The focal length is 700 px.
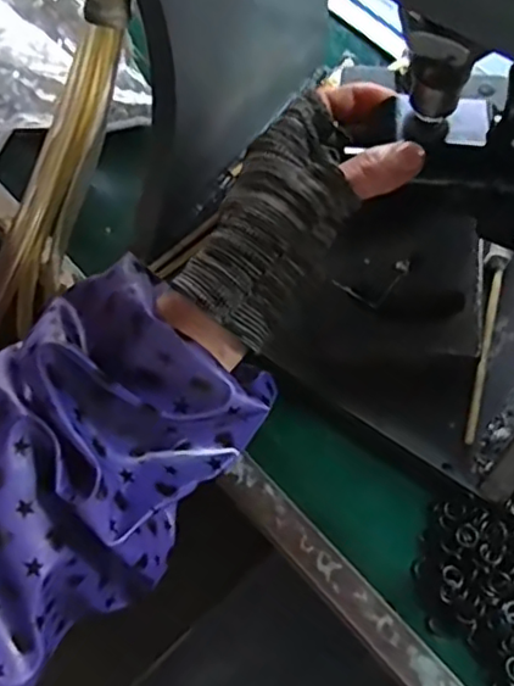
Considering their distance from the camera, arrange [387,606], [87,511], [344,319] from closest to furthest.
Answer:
1. [87,511]
2. [387,606]
3. [344,319]

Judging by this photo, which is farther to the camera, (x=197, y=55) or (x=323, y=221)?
(x=197, y=55)

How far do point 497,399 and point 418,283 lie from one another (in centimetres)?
7.8

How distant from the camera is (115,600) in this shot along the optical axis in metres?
0.342

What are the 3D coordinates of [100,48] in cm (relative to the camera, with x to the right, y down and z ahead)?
(-6.9, -13.1, 32.1)

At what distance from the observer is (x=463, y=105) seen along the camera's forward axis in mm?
314

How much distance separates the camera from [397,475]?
1.250 ft

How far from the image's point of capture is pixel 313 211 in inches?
11.19

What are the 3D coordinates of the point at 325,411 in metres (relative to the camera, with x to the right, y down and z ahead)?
(0.039, 0.039, 0.392)

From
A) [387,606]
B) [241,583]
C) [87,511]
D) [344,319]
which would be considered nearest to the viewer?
[87,511]

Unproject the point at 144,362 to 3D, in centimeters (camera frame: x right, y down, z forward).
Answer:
(-4.4, 0.8, 28.0)

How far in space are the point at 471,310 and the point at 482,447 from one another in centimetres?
7.6

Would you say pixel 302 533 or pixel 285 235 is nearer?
pixel 285 235

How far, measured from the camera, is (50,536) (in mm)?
281

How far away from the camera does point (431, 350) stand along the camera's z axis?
379 millimetres

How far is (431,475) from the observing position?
1.235ft

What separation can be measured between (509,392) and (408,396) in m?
0.056

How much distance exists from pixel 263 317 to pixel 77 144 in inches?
5.37

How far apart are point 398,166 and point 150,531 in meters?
0.197

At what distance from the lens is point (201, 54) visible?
1.185ft

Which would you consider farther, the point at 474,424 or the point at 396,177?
the point at 474,424

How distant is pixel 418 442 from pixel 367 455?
0.097ft

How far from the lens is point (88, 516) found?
27.0 cm
